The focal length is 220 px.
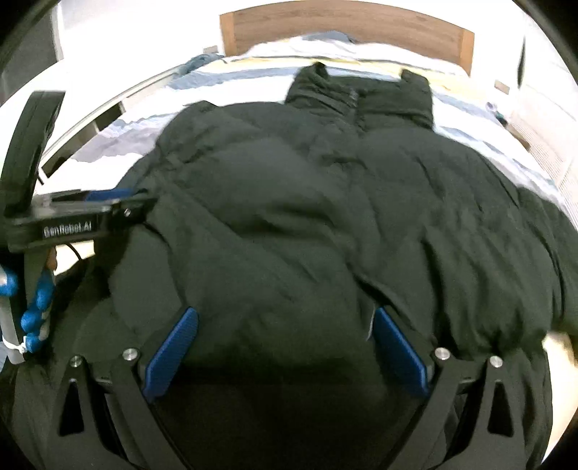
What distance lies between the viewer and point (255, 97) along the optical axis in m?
0.489

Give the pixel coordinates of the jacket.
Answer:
[307,216]

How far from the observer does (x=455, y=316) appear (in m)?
0.086

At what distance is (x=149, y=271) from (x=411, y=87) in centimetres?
42.7

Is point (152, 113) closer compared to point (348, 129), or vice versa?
point (348, 129)

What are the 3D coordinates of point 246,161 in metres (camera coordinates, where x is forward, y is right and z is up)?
(0.129, -0.025, 0.050)

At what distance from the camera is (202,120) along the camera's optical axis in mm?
209

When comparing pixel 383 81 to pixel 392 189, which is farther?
pixel 383 81

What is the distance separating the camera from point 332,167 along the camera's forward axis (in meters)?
0.225

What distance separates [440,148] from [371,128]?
100 millimetres

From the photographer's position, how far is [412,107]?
0.263m

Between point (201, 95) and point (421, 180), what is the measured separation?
73.4cm

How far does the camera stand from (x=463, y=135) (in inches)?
12.98

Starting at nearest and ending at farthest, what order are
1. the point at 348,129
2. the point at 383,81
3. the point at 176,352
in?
the point at 176,352
the point at 348,129
the point at 383,81

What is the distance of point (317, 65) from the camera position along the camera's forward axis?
13.00 inches

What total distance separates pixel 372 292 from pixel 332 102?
31.7 centimetres

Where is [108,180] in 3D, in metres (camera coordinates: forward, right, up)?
(0.323, -0.356, 0.125)

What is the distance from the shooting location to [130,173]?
225mm
